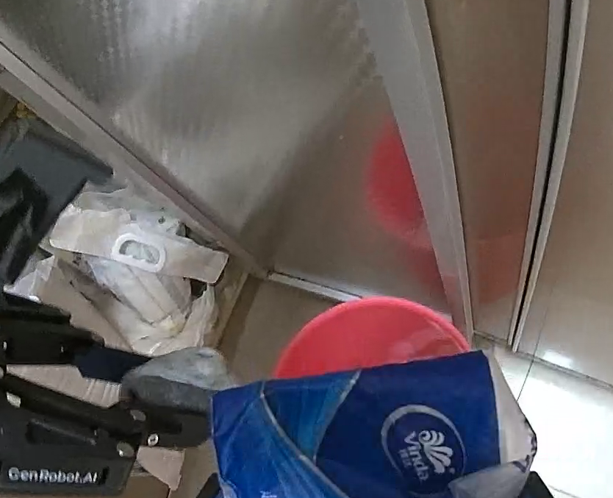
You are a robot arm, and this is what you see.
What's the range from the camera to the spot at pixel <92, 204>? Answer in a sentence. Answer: The spot at pixel <92, 204> appears at a camera distance of 53.3 cm.
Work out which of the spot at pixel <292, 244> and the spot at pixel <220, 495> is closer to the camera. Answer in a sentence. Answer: Of the spot at pixel <292, 244> and the spot at pixel <220, 495>, the camera is closer to the spot at pixel <220, 495>.
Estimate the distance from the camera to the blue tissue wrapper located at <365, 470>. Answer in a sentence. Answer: The blue tissue wrapper located at <365, 470> has a depth from the camera of 9.3 cm.
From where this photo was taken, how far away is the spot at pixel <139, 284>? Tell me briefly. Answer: The depth of the spot at pixel <139, 284> is 57.0 cm.
